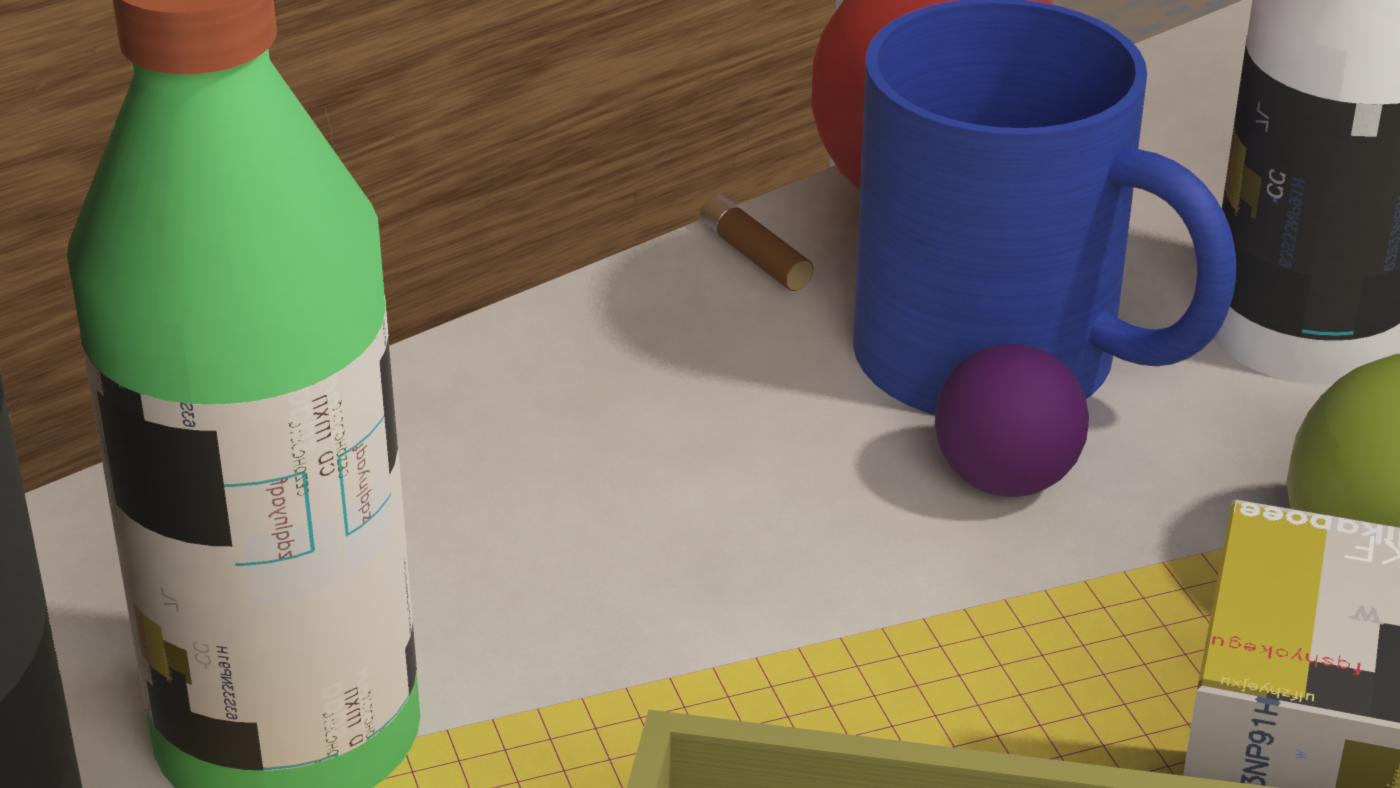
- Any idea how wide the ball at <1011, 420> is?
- About 3.9 cm.
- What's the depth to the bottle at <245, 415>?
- About 50.3 cm.
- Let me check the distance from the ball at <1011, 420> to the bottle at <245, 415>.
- About 21.6 cm.
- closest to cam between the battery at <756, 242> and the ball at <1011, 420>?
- The ball.
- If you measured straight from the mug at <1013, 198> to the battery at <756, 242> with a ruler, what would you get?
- About 11.8 cm.
